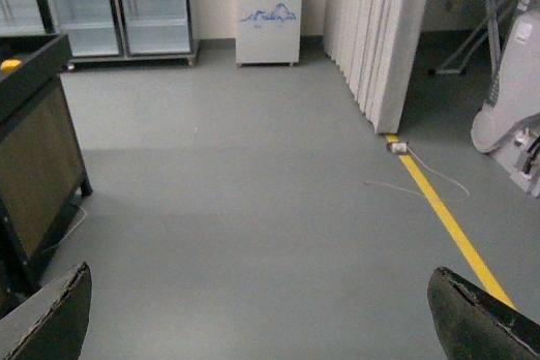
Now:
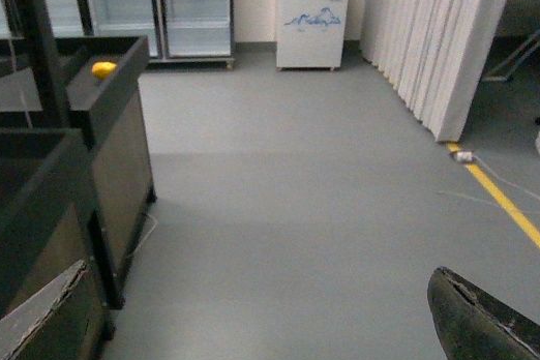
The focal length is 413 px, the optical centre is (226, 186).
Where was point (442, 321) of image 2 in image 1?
on the gripper
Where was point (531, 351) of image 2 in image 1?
on the gripper
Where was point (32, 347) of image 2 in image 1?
on the gripper
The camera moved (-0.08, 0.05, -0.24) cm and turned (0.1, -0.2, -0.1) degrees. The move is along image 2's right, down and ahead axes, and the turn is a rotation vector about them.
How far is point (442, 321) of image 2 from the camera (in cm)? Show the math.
Match in image 1: it moves with the camera, so can't triangulate
Estimated depth ≈ 9.4 cm
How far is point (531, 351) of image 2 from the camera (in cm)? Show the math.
Match in image 1: it moves with the camera, so can't triangulate
Estimated depth ≈ 7.0 cm
